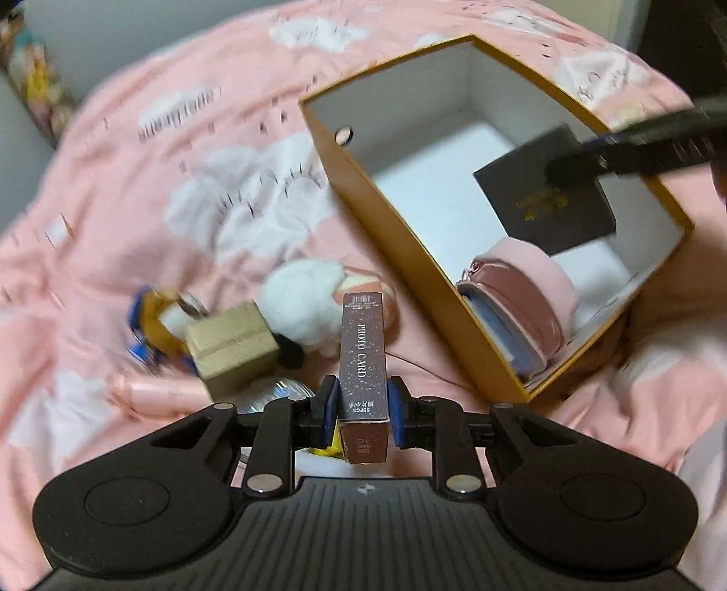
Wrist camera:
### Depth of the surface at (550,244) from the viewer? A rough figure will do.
About 19 centimeters from the camera.

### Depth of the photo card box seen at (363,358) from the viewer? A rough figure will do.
About 15 centimeters from the camera.

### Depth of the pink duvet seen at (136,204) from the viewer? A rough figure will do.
About 36 centimeters from the camera.

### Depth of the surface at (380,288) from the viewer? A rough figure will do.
About 26 centimeters from the camera.

